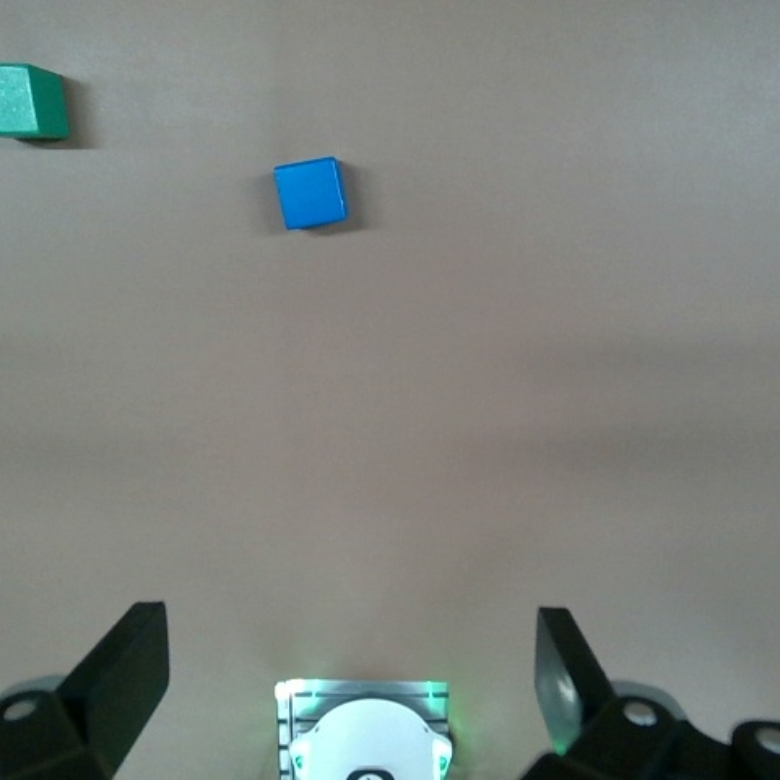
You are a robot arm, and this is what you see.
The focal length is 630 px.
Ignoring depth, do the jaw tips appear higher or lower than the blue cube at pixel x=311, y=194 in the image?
lower
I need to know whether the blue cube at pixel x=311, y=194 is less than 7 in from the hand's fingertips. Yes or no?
no
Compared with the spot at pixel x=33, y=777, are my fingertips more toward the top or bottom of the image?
top
